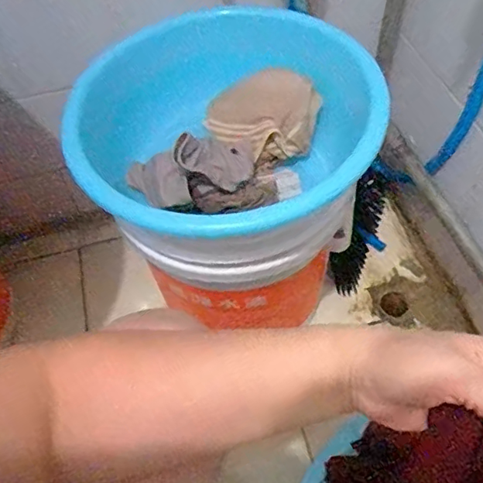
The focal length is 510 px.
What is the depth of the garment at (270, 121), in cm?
61.3
